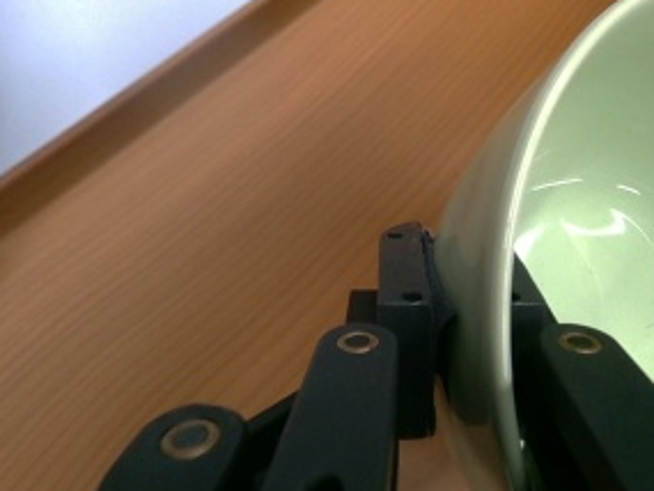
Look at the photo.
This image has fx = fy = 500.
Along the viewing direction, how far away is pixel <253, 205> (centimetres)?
15 cm.
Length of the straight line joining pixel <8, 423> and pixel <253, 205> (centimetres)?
8 cm.
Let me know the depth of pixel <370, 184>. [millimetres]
161 mm.
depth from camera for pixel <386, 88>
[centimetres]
17 cm.
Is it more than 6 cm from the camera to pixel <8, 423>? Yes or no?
Yes.
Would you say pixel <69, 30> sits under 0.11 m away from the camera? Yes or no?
No.
